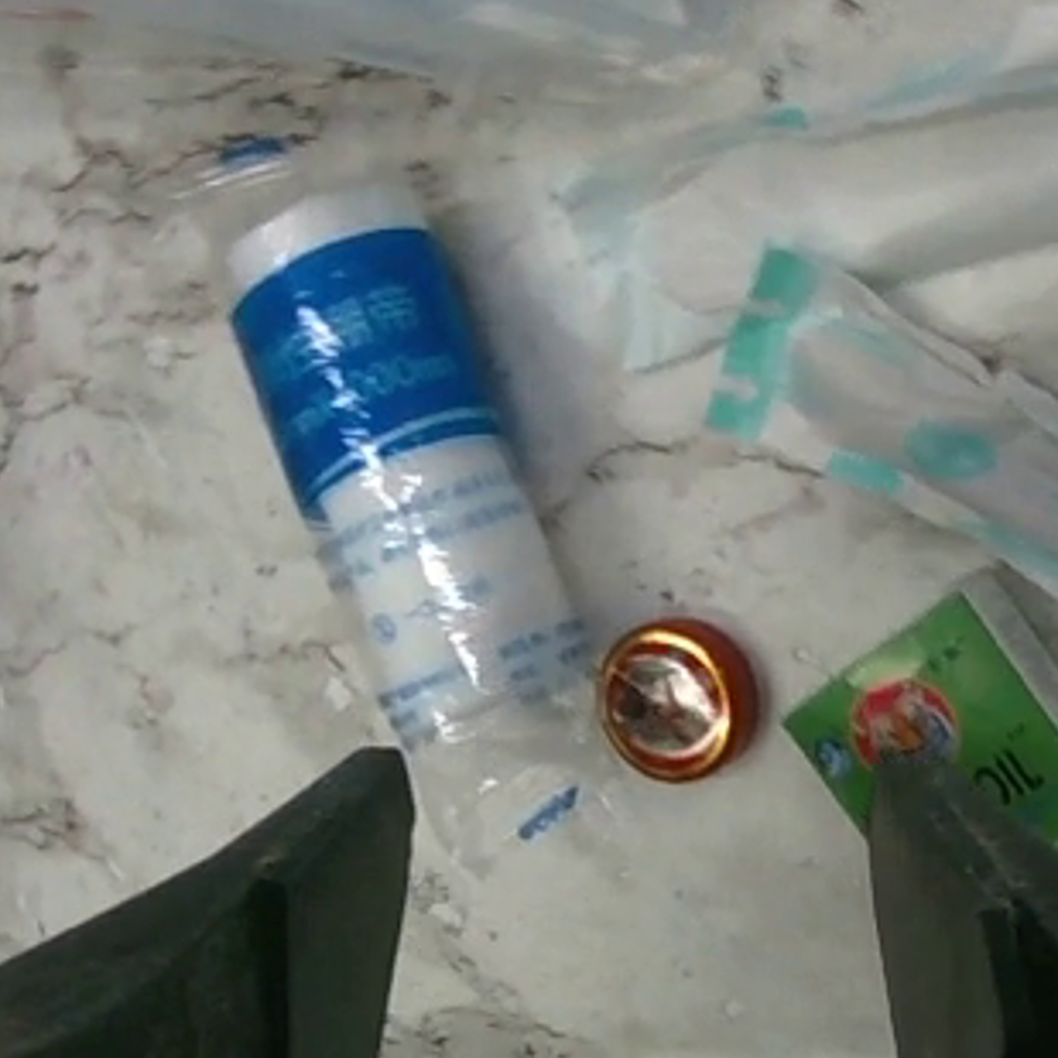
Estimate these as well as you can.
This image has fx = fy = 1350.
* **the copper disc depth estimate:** 0.211 meters
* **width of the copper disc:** 0.025 meters
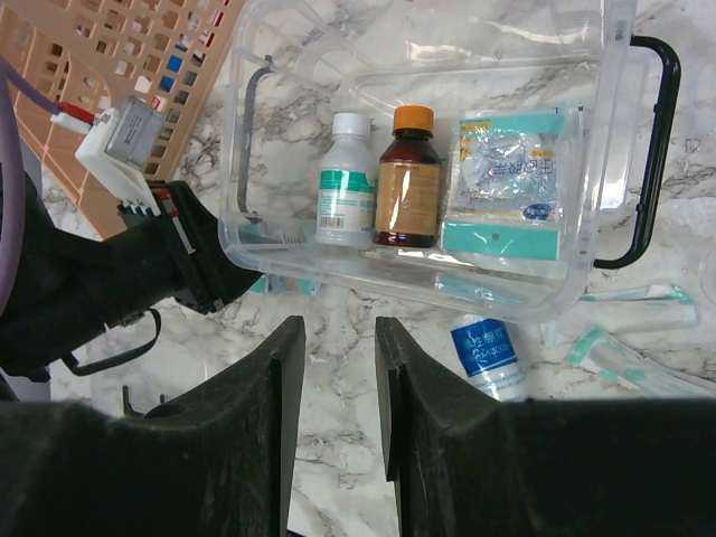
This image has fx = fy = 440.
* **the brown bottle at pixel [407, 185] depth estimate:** 0.302 meters
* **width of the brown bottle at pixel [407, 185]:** 0.044 meters
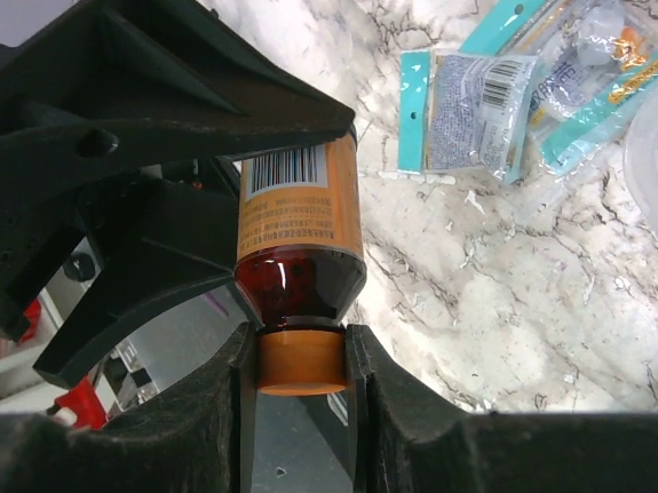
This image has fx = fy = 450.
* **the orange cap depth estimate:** 0.117 meters
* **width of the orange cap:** 0.020 meters
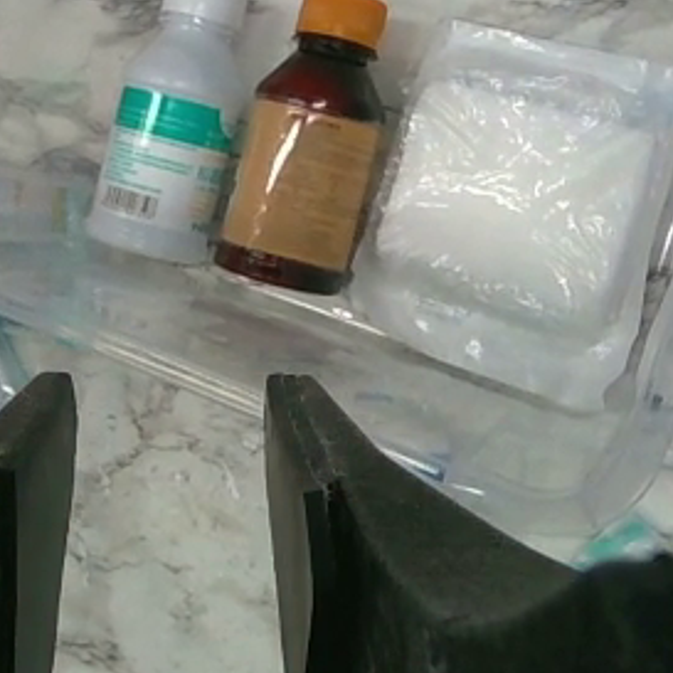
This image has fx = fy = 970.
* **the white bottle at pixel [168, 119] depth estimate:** 0.329 meters
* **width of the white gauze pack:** 0.085 meters
